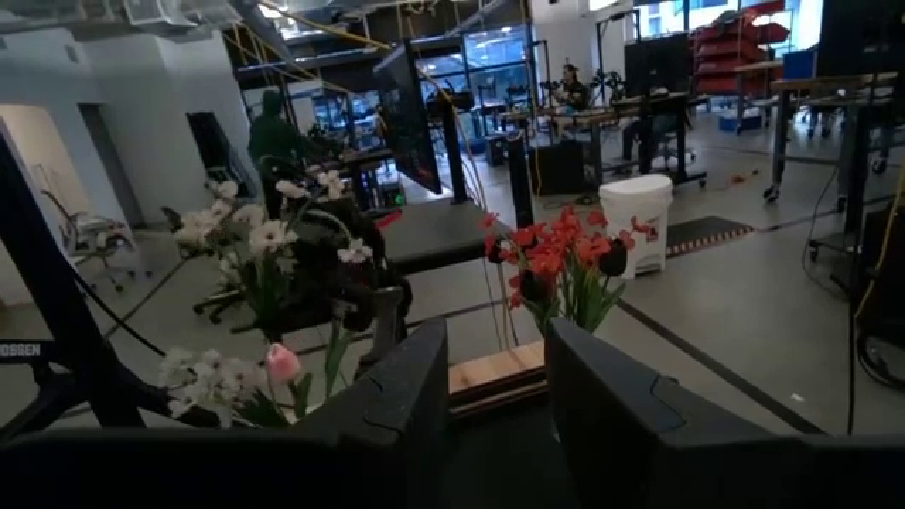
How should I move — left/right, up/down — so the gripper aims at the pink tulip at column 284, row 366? 7.4 inches to the left, 8.6 inches down
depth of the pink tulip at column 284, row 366 18.7 inches
